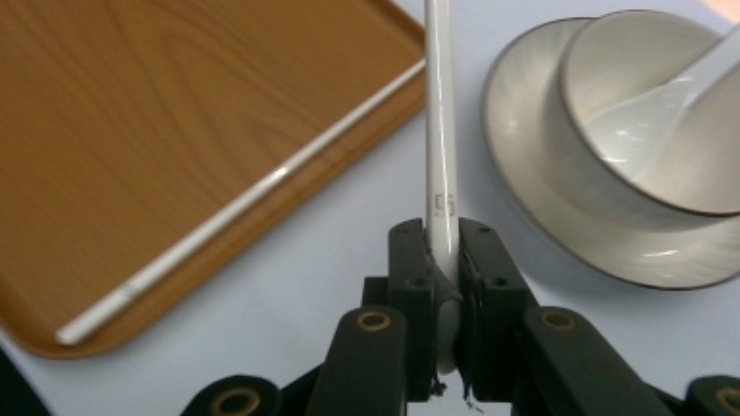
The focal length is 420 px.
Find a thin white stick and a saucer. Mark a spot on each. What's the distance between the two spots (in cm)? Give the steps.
Thin white stick: pixel (116, 301), depth ≈ 18.8 cm
Saucer: pixel (688, 259), depth ≈ 23.2 cm
Gap across the image ≈ 28.9 cm
Depth gap = 23.2 − 18.8 = 4.4 cm
Straight-line distance = √(gap across the image² + depth gap²) = √(28.9² + 4.4²) = 29.2 cm
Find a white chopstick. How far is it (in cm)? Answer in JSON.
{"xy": [442, 195], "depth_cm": 9.5}
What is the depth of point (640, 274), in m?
0.216
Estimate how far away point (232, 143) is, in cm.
22.8
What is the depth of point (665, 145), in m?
0.229
